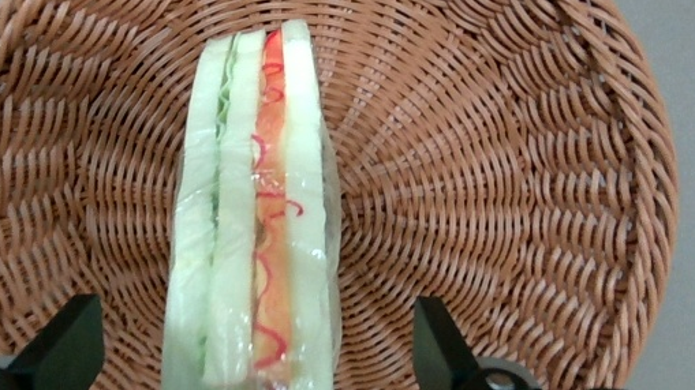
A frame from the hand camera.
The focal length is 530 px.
In the camera picture, the vertical way to aim at the sandwich at 258,251 is up.
The sideways correction needed to align the end effector with the basket at 504,72 is 10.6 centimeters right.
Along the gripper's pointing direction, the basket at 504,72 lies ahead of the fingertips by 9.0 centimeters.
Seen from the wrist camera, the basket at 504,72 sits off the gripper axis vertically, at 6.7 centimeters up.
